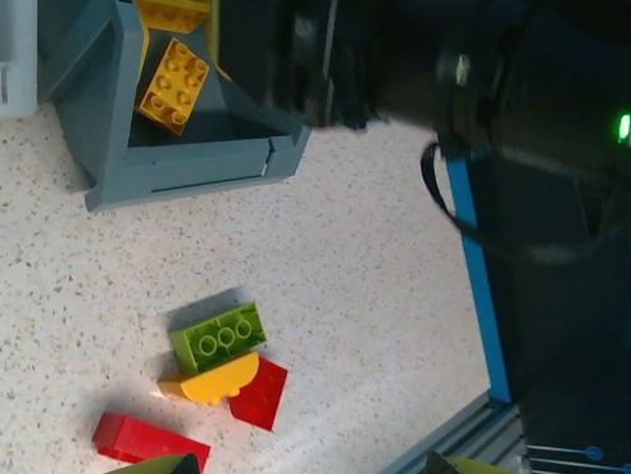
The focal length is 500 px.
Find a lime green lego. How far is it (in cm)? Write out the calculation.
Location: (217, 341)
Edge pixels: (211, 319), (226, 359)
Size in pixels = √((226 − 211)² + (359 − 319)²) = 43 px
Real size ≈ 3.1 cm
Distance = focal length × real size / size in pixels = 500 × 3.1 / 43 = 36.0 cm
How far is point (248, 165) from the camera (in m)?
0.337
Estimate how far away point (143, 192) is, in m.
0.288
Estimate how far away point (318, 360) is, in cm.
43.7
